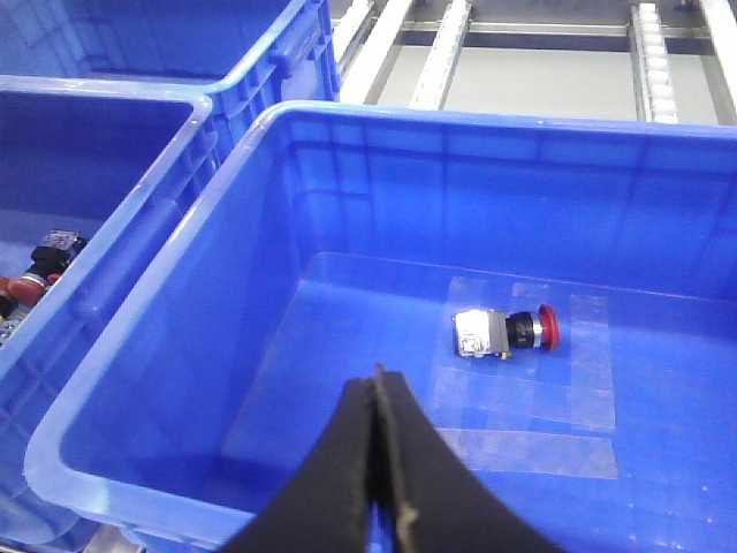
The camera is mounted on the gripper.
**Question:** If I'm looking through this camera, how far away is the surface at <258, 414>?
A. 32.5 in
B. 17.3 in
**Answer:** B

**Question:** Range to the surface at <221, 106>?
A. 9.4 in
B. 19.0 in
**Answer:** B

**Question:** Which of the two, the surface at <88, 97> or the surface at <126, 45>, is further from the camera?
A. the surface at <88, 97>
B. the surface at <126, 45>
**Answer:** B

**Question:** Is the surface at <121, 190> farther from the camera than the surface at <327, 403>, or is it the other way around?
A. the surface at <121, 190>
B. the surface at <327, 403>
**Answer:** A

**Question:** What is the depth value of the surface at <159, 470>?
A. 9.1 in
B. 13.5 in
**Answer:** B

